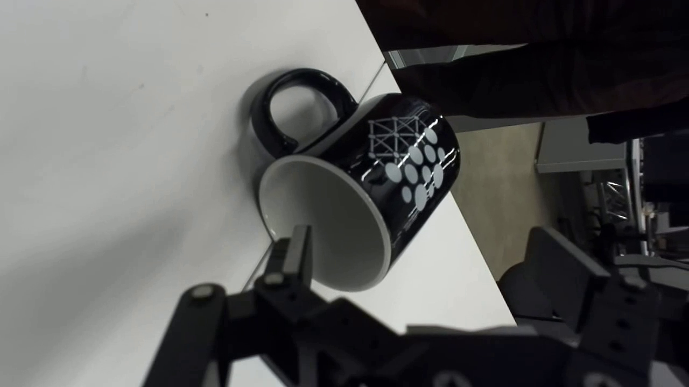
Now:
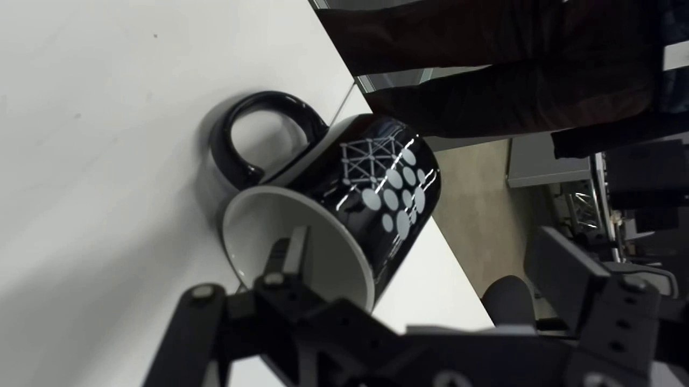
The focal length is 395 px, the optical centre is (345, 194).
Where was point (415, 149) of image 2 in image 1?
[438, 129]
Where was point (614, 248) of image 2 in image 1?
[643, 241]
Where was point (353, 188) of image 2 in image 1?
[377, 162]
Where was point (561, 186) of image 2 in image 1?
[592, 174]
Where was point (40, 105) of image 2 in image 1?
[111, 75]
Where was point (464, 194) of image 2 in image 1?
[490, 176]
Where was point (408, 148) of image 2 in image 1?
[431, 128]
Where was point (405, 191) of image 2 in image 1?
[424, 167]
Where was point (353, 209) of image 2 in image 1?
[376, 181]
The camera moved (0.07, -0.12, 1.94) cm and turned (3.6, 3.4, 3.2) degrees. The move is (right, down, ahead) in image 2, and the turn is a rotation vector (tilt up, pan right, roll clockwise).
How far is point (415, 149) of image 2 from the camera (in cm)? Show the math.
Same point in image 1: (438, 129)
Lens distortion: small
With the camera's turn undone = (438, 129) rotated by (-3.6, -3.4, -3.2) degrees = (410, 151)
Shift in x = 410 - 415 = -5 px, too small to triangulate
Estimated depth ≈ 20.5 cm
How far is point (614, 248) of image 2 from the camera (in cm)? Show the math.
Same point in image 1: (643, 241)
Lens distortion: small
With the camera's turn undone = (643, 241) rotated by (-3.6, -3.4, -3.2) degrees = (613, 248)
Shift in x = 613 - 614 = -1 px, too small to triangulate
Estimated depth ≈ 443.5 cm
